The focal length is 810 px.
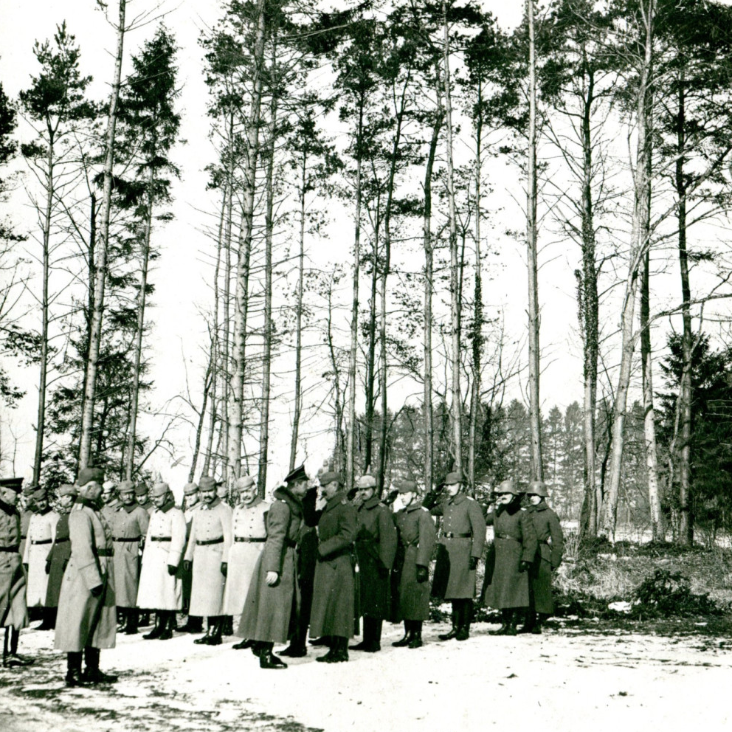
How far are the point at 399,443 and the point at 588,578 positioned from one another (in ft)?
167

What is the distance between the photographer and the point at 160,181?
2532 cm

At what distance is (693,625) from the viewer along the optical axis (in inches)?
422

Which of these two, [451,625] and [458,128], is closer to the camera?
[451,625]

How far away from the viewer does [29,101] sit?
22.6 m

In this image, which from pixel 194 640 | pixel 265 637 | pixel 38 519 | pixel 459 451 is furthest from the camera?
pixel 459 451

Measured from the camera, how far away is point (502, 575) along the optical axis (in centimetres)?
1045

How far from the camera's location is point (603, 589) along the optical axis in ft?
44.2

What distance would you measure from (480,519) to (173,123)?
1888 centimetres

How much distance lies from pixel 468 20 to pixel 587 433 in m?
12.4

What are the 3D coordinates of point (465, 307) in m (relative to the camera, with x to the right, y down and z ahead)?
(3.44, -2.03, 28.16)

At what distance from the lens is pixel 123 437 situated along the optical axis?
30.0 meters

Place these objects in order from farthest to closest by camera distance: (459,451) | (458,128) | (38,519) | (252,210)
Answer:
(458,128) → (459,451) → (252,210) → (38,519)

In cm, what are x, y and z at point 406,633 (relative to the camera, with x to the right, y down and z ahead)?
(49, 327, 993)

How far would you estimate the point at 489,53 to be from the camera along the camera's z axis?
2280cm

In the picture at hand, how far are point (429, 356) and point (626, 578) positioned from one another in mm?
13000

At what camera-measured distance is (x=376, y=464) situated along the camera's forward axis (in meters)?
35.0

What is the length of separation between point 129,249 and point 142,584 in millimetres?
17454

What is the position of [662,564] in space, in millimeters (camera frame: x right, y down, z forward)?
(5892, 3940, 16146)

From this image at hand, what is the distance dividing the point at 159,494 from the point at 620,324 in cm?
1387

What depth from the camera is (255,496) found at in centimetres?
951
